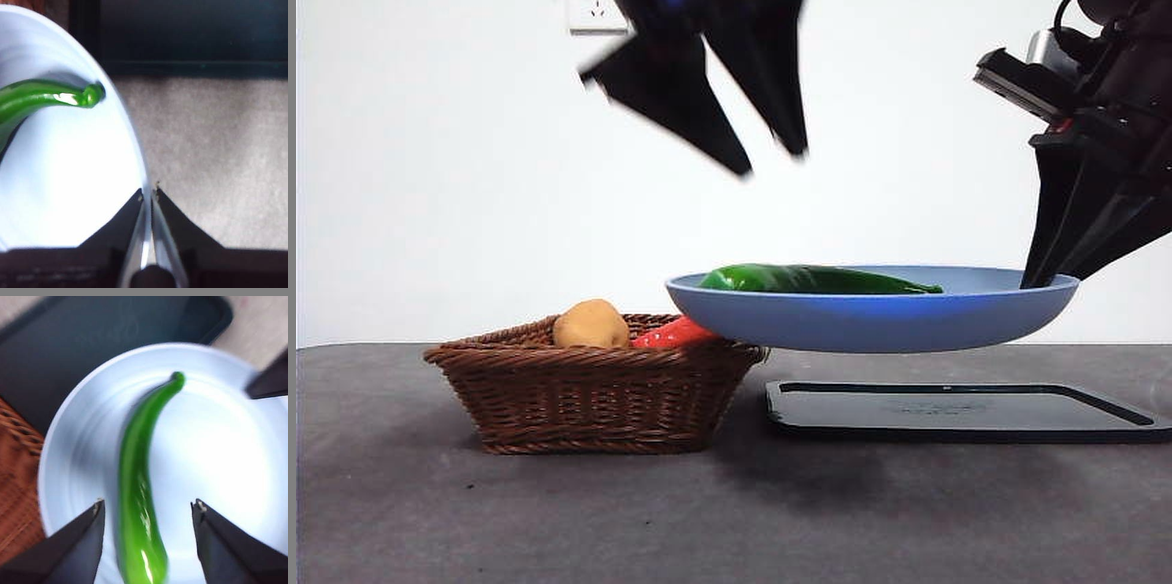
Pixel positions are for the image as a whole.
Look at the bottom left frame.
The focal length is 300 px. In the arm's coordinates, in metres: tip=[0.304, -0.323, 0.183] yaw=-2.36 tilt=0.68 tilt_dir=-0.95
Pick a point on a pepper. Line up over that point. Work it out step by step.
Pepper: pixel (141, 501)
Where the gripper would land: (135, 523)
Offset right in the picture ≈ 0.004 m
Offset up in the picture ≈ 0.014 m
Picture right, in the arm's axes = (cos(yaw), sin(yaw)) = (cos(-2.36), sin(-2.36)) = (-0.710, -0.704)
Picture up, in the arm's axes = (-sin(yaw), cos(yaw)) = (0.704, -0.710)
Move = offset right × picture right + offset up × picture up = 0.004 × (-0.710, -0.704) + 0.014 × (0.704, -0.710) = (0.007, -0.013) m
Goal = tip + move = (0.304, -0.323) + (0.007, -0.013) = (0.311, -0.336) m
Distance to move = √(0.007² + (-0.013)²) = 0.015 m
Lined up before moving (within 0.02 m)? 0.015 < 0.02, so yes
